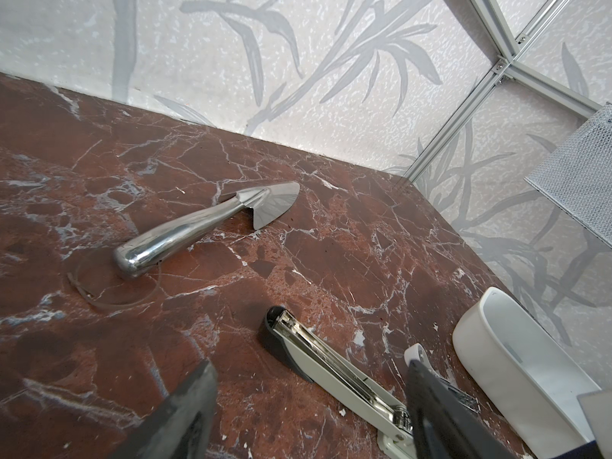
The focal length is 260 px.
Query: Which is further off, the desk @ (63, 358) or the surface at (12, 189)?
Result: The surface at (12, 189).
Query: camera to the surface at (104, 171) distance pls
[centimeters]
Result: Approximately 26.5 cm.
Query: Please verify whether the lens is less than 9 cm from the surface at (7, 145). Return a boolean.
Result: False
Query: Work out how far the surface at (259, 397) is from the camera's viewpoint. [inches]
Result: Approximately 7.9 in.
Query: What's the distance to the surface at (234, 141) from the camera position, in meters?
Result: Approximately 0.432 m.
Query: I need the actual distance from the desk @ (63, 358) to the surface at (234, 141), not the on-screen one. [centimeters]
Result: Approximately 34.5 cm.
